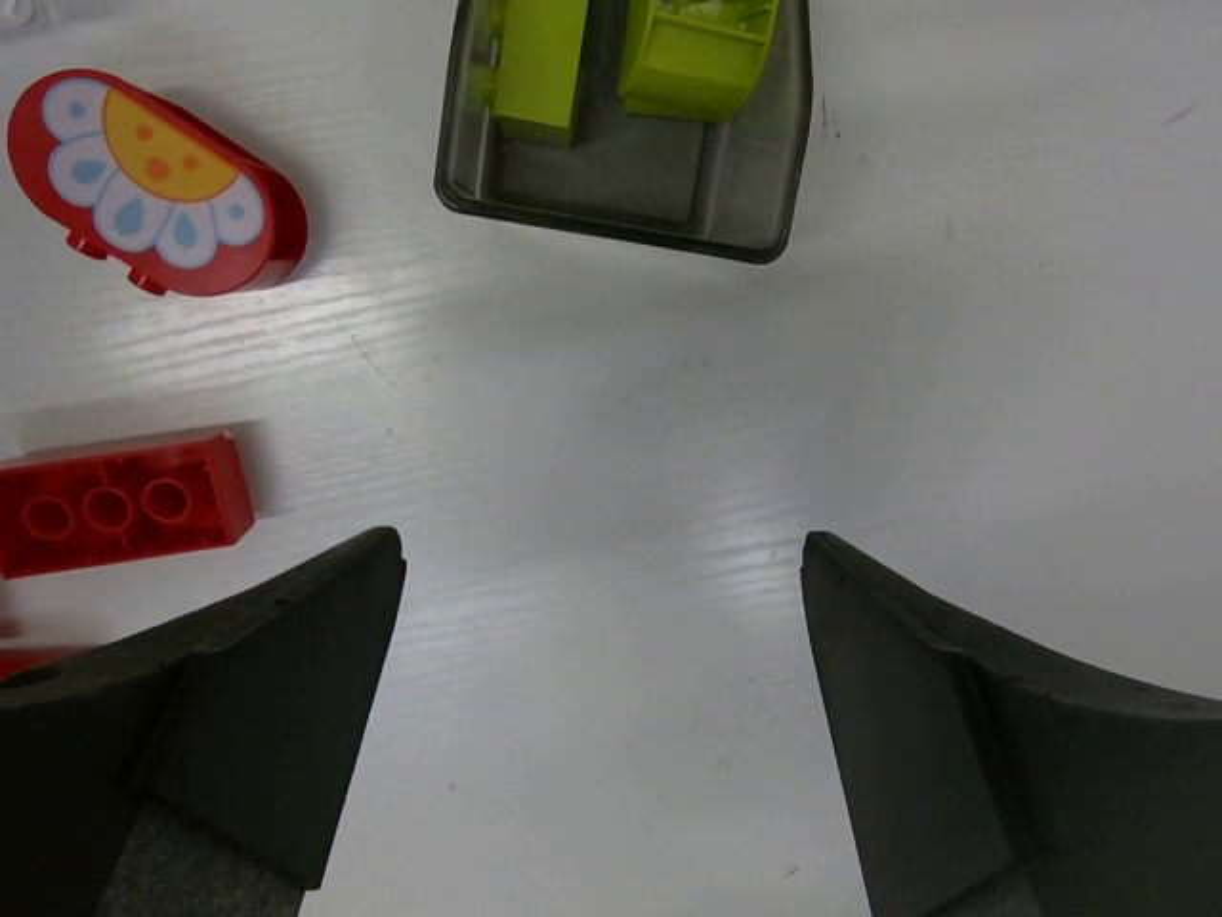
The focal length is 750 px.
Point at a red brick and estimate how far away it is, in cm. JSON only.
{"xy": [119, 503], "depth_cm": 21.1}
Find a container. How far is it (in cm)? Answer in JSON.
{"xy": [632, 203], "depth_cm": 22.7}
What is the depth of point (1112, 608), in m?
0.29
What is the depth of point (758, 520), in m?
0.26
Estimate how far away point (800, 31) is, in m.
0.17
